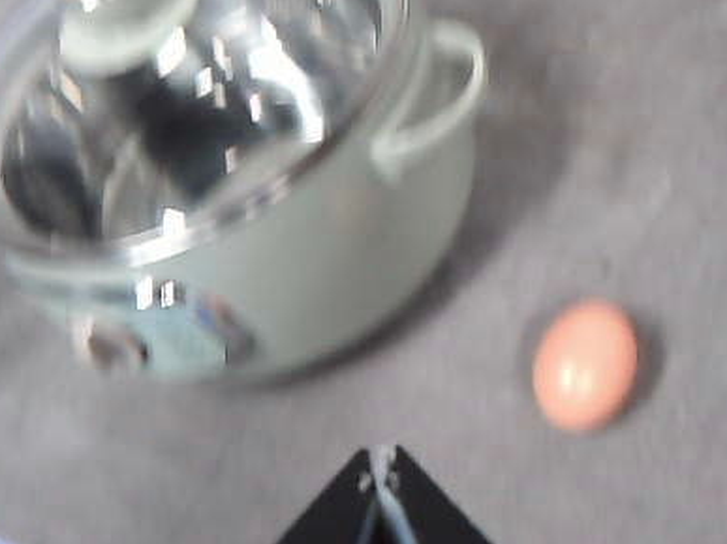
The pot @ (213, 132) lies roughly four hundred thirty-one millimetres from the fingertips.
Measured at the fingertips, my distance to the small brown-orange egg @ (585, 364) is two hundred fifty millimetres.
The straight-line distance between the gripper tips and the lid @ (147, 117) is four hundred thirty-two millimetres.
